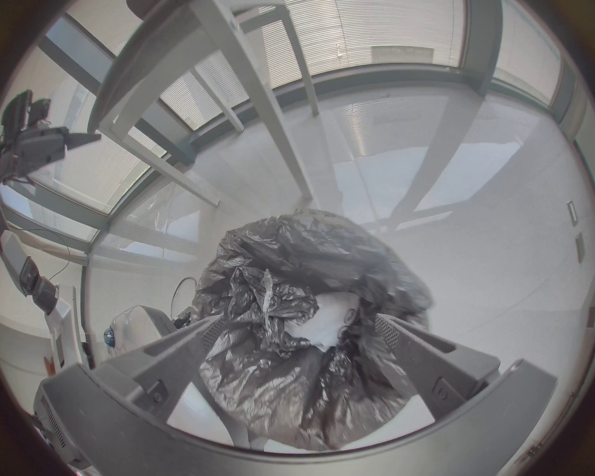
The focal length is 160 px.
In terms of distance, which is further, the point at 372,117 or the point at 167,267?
the point at 167,267

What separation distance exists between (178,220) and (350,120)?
0.758m

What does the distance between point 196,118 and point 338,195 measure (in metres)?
0.774

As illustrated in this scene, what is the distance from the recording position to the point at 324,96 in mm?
512

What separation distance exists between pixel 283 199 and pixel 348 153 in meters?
0.229

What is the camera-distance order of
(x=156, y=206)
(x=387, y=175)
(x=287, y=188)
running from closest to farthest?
(x=387, y=175) < (x=287, y=188) < (x=156, y=206)

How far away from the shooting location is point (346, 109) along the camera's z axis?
1.510ft

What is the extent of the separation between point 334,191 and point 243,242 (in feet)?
1.008

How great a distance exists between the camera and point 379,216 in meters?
0.340

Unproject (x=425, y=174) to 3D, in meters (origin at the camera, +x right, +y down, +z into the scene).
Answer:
(0.332, -0.164, 0.324)

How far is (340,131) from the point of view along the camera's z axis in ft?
1.445

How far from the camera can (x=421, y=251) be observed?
29.0 cm

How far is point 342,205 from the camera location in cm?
37.6

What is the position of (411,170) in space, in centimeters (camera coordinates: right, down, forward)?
(29.7, -17.7, 33.9)

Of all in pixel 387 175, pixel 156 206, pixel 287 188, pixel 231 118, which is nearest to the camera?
pixel 387 175

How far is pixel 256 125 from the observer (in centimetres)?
57.6

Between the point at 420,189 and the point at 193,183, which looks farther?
the point at 193,183

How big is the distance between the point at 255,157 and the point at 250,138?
123 mm

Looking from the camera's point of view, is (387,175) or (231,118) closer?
(387,175)

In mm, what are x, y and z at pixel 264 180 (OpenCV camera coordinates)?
(-102, -182, 476)

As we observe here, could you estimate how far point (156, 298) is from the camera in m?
0.514

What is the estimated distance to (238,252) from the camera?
0.157 m

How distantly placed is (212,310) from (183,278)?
1.523ft
